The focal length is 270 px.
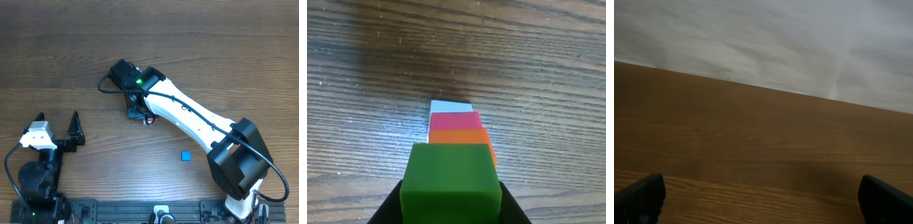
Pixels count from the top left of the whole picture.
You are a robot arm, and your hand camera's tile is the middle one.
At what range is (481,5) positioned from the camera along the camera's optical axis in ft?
0.50

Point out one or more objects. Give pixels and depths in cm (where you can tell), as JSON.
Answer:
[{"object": "white cube", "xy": [450, 106], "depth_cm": 17.0}, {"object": "green cube", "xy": [450, 184], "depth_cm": 7.5}, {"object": "orange cube", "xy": [461, 136]}]

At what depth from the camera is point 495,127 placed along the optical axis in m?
0.18

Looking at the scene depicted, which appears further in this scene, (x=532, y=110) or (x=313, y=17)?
(x=532, y=110)

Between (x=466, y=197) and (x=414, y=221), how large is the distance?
1.6 centimetres

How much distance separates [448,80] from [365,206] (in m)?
0.11

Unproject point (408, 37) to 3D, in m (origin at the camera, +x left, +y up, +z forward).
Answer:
(0.028, 0.043, 0.157)

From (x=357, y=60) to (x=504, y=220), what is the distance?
5.07 inches

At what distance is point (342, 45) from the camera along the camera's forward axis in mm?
157

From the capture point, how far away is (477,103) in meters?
0.17

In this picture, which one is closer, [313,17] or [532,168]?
[313,17]

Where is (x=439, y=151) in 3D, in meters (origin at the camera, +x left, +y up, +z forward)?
(0.006, -0.013, 0.087)

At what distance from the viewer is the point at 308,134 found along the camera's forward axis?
0.576 feet

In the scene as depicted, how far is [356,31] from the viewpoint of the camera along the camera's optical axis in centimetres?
15.5

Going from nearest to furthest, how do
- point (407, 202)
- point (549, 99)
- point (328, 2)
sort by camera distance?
point (407, 202) → point (328, 2) → point (549, 99)

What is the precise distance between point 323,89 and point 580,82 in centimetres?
16.1

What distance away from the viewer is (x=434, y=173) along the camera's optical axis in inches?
3.08

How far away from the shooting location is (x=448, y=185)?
7.4 cm
